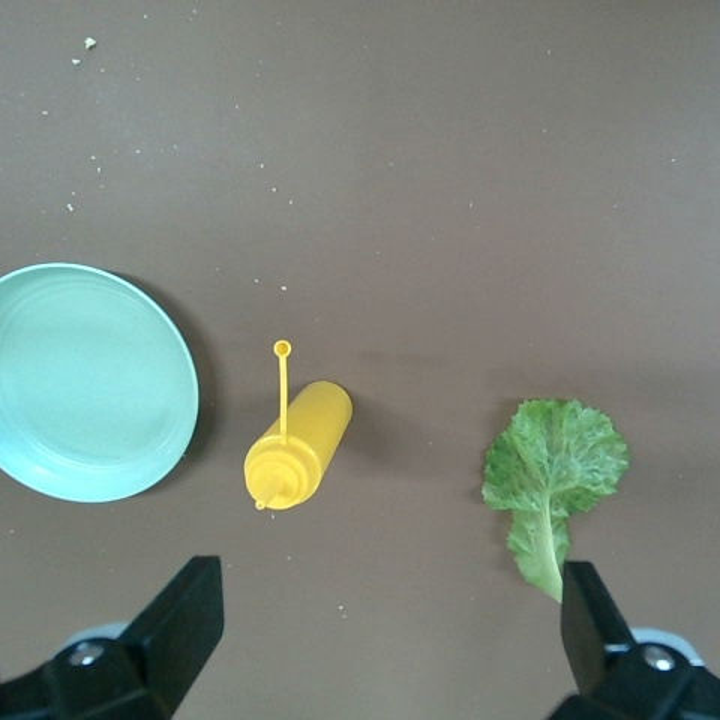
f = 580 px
- If I flick the mint-green plate at pixel 77,389 sideways toward whichever left-or-right border of the image is closest, does it go left or right?
- Left.
- If this photo were rotated 180 degrees, would the yellow bottle at pixel 287,461 end up to the left or right of the lettuce leaf at pixel 557,461?
- Right.
- A point further along the ray from the yellow bottle at pixel 287,461 past the lettuce leaf at pixel 557,461 lies on which side of the lettuce leaf at pixel 557,461, right or left?
- Right.
